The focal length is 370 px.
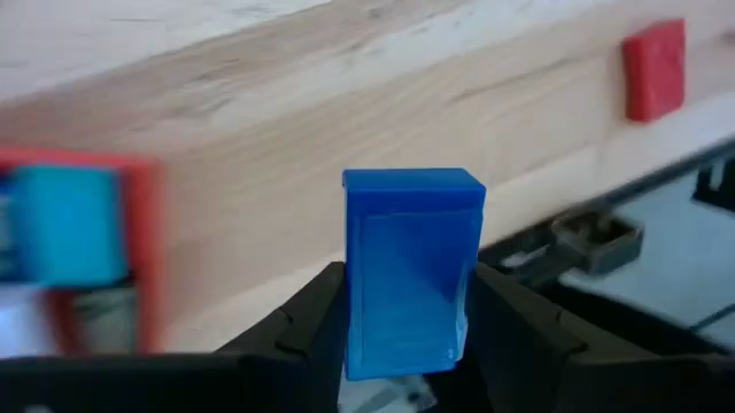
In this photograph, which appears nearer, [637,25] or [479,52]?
[479,52]

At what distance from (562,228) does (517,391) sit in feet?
0.722

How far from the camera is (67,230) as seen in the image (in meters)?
0.168

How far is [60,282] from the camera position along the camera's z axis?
0.171 meters

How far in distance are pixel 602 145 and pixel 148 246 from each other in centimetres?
30.1

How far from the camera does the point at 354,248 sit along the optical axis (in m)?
0.091

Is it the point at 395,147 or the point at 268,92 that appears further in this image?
the point at 395,147

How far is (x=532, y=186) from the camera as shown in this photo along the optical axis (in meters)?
0.260

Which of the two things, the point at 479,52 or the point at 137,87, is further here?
the point at 479,52

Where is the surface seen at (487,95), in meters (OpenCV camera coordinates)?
(0.071, -0.070, 0.227)

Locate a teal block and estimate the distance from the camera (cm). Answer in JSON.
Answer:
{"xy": [69, 224], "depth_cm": 16.7}

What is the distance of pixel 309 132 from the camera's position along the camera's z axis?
0.206 meters

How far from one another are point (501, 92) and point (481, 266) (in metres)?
0.163

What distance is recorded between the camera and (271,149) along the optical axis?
0.204 metres

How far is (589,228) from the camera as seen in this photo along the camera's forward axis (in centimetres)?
26.7

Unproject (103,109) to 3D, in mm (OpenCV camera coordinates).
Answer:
(-128, -48, 176)

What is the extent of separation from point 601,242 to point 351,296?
0.232 meters

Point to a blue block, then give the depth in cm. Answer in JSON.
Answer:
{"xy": [410, 264], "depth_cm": 9.4}

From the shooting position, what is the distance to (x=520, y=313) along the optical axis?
0.073m
